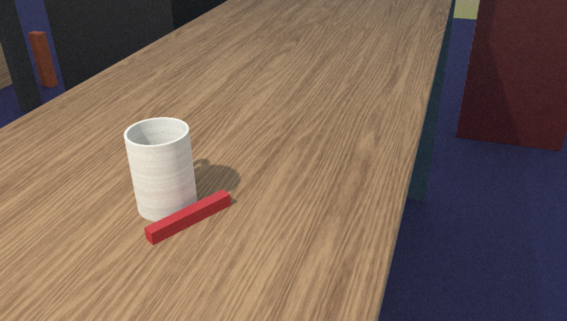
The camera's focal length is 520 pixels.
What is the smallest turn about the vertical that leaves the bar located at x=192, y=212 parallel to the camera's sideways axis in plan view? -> 43°
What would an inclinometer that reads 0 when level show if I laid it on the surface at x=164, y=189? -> 90°
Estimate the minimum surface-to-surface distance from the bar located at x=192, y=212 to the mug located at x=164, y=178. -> 5 mm
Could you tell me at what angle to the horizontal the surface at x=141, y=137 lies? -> 90°
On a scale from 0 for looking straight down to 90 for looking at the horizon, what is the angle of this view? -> 60°
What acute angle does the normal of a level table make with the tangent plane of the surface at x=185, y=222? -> 0°
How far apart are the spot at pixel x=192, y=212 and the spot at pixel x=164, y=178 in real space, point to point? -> 53 mm
